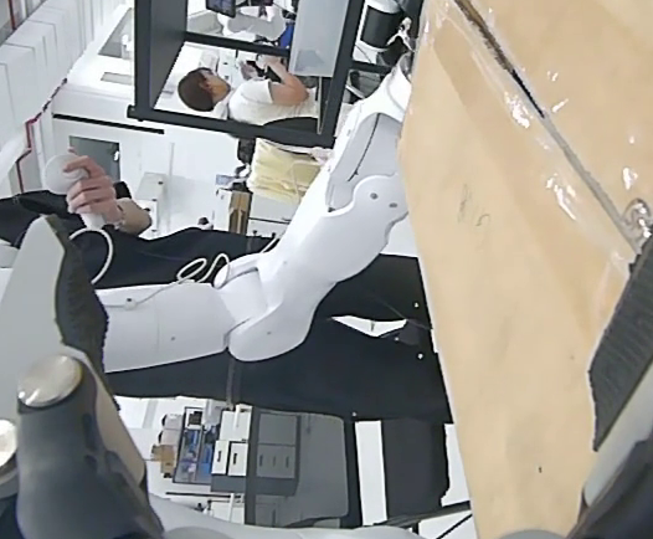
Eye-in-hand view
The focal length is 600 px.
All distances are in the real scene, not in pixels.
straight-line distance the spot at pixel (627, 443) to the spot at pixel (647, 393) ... 0.7 cm
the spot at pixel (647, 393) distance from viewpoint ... 7.7 cm
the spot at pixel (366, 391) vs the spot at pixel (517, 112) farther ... the spot at pixel (366, 391)
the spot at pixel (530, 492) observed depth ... 18.1 cm
